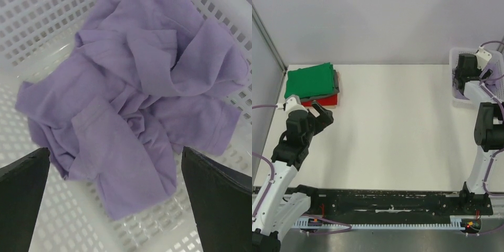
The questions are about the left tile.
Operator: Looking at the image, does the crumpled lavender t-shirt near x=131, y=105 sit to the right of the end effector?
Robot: Yes
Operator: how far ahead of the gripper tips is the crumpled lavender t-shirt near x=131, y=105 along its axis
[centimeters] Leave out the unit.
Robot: 8.5
